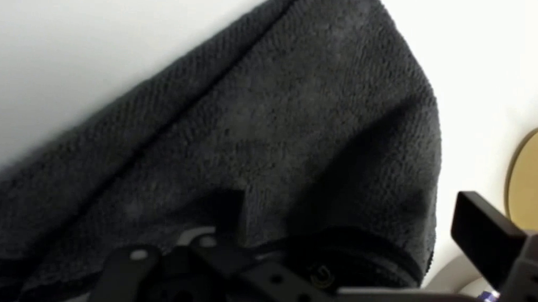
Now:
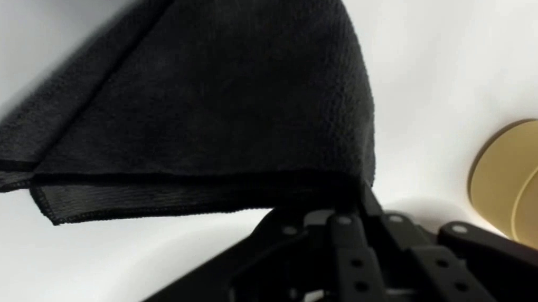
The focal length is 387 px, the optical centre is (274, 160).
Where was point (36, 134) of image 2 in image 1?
[41, 212]
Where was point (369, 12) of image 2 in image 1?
[410, 25]
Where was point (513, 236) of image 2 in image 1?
out of view
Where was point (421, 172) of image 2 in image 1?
hidden
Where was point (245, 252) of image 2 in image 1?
on the gripper
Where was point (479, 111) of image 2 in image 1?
[506, 124]
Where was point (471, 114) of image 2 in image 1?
[500, 128]
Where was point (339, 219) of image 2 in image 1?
on the gripper
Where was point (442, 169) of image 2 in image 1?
[484, 191]
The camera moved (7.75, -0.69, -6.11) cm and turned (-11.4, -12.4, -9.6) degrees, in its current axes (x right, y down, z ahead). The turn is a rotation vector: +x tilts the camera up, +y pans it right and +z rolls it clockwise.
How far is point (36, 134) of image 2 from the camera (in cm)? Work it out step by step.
Same point in image 1: (41, 212)
Lens distortion: small
Corrected for the turn = (41, 212) rotated by (11.4, 12.4, 9.6) degrees = (144, 104)
Parallax in x = 144 - 36 = 108 px
Pixels from centre = 144 - 274 = -130 px
Depth = (focal length * move right - pixels from centre * move ahead) / parallax = (387 * 7.75 - (-130) * (-6.11)) / 108 = (2999.25 - 794.3) / 108 = 2204.95 / 108 = 20.4 cm
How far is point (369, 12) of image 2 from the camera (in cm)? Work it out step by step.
Same point in image 1: (410, 25)
Lens distortion: small
Corrected for the turn = (410, 25) rotated by (11.4, 12.4, 9.6) degrees = (567, -54)
Parallax in x = 567 - 369 = 198 px
Pixels from centre = 567 - 274 = 293 px
Depth = (focal length * move right - pixels from centre * move ahead) / parallax = (387 * 7.75 - 293 * (-6.11)) / 198 = (2999.25 - (-1790.23)) / 198 = 4789.48 / 198 = 24.2 cm
